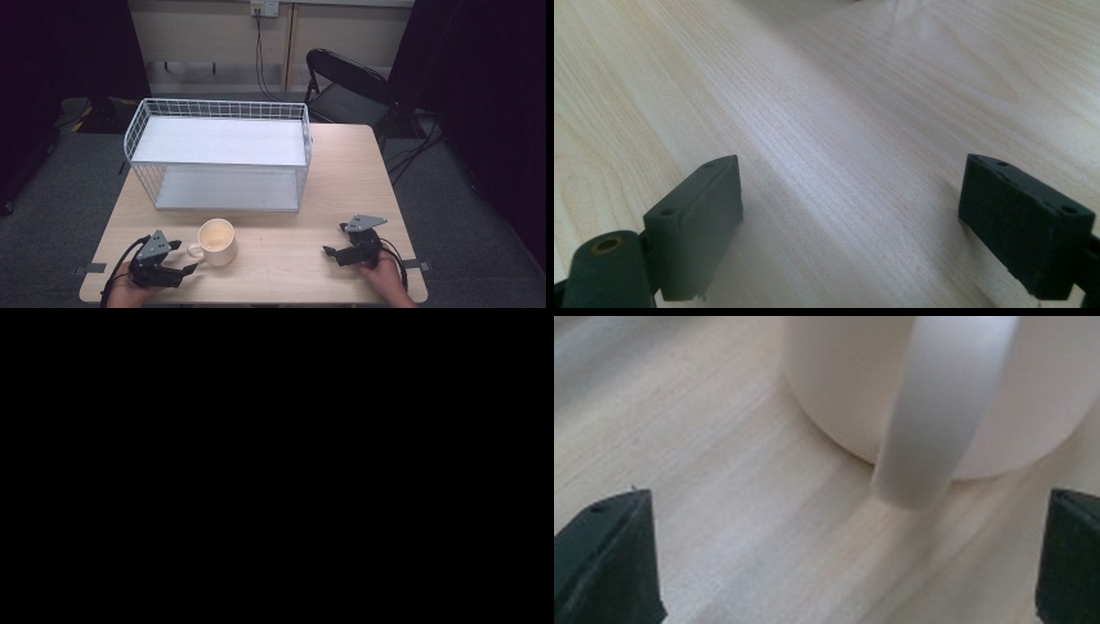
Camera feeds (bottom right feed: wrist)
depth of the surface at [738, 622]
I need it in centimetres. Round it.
The camera is 12 cm from the surface at [738, 622].
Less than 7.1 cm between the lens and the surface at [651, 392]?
no
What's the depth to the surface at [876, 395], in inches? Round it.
Maybe 5 in.
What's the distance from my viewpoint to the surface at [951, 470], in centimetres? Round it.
9 cm from the camera.
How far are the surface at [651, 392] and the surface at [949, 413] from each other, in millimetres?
Just about 103 mm.
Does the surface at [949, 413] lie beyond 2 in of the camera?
yes
